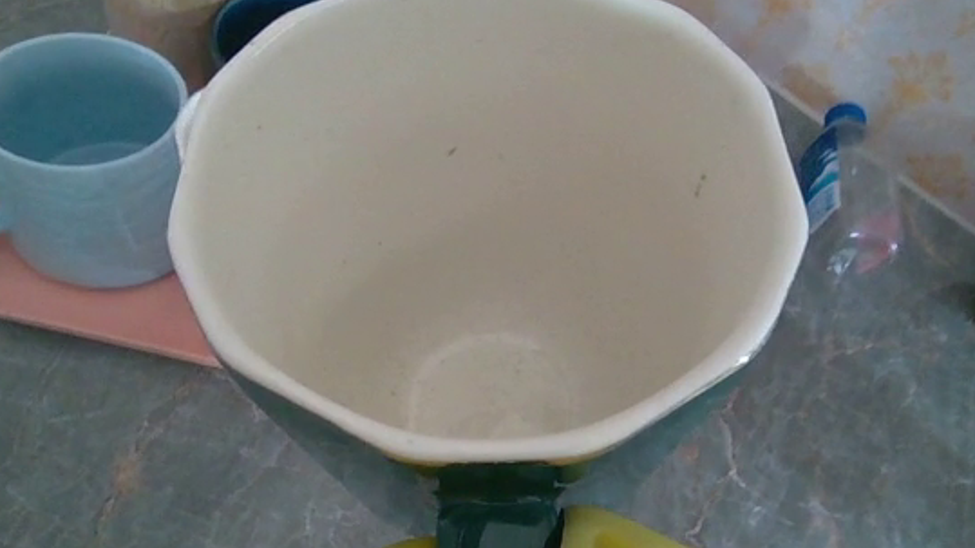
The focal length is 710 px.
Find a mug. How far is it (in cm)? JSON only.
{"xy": [69, 114], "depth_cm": 36.1}
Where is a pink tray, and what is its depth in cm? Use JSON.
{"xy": [149, 319], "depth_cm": 35.9}
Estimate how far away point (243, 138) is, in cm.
10.3
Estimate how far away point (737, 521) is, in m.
0.38
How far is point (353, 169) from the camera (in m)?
0.13
